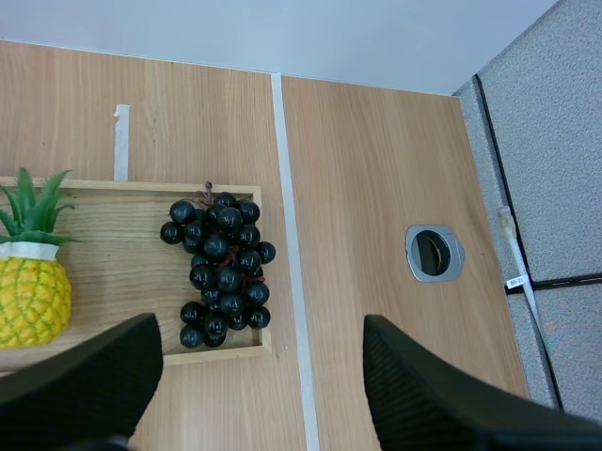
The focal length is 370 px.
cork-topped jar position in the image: Cork-topped jar not visible.
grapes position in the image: (x=221, y=268)
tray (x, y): (x=142, y=184)
